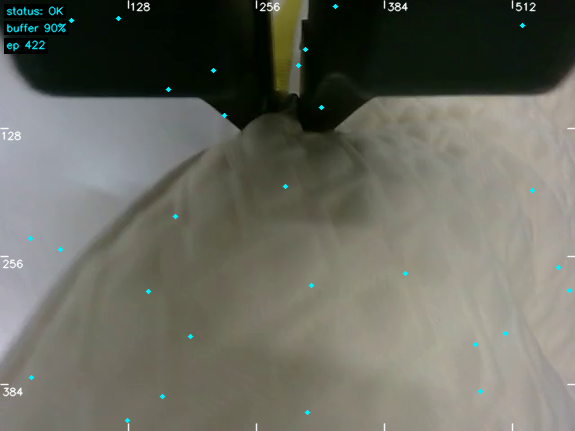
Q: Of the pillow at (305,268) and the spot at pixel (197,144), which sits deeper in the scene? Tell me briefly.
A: I think the spot at pixel (197,144).
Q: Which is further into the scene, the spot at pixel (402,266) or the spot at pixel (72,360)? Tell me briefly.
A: The spot at pixel (402,266) is further away.
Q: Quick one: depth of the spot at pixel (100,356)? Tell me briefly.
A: Estimated at 4.5 inches.
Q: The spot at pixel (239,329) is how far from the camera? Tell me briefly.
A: Approximately 5.0 inches.
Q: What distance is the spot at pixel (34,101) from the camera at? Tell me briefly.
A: It's 5.6 inches away.
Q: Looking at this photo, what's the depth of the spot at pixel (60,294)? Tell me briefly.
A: That's 4.7 inches.
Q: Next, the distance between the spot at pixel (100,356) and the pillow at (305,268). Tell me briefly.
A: They're about 3.0 inches apart.
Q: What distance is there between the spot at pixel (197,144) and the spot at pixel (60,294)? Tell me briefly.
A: Best guess: 3.3 inches.
